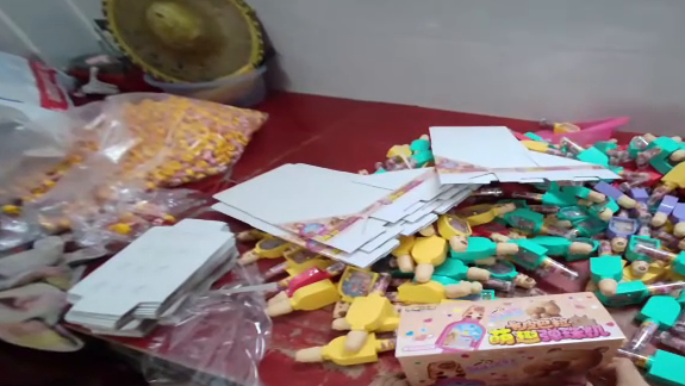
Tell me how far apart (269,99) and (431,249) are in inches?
44.12

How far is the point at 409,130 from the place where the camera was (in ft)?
3.83

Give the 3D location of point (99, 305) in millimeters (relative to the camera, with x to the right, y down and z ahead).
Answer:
(-352, 232, 680)

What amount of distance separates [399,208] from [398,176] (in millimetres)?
149

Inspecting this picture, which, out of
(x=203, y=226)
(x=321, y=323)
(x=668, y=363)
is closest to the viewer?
(x=668, y=363)

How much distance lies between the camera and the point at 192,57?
1.50 metres

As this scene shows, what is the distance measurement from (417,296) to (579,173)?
38.6cm

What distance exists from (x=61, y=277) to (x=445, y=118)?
999 mm

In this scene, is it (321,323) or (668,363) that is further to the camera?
(321,323)

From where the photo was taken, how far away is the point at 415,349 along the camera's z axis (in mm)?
307

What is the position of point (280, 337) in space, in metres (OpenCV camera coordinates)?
(-0.106, 0.296, 0.609)

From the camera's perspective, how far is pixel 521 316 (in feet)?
1.04

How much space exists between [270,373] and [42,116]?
3.264 feet

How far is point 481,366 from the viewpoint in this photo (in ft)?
0.99

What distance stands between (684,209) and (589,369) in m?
0.52

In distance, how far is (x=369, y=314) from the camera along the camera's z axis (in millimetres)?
538

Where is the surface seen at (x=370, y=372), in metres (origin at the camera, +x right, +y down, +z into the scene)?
(0.023, 0.335, 0.503)

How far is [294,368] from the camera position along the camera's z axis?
21.46 inches

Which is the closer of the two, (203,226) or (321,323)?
(321,323)

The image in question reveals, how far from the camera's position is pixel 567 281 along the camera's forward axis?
544mm

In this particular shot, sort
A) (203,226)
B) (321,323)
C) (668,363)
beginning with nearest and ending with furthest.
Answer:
(668,363), (321,323), (203,226)

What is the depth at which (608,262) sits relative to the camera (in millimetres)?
514

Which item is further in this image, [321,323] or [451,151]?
[451,151]
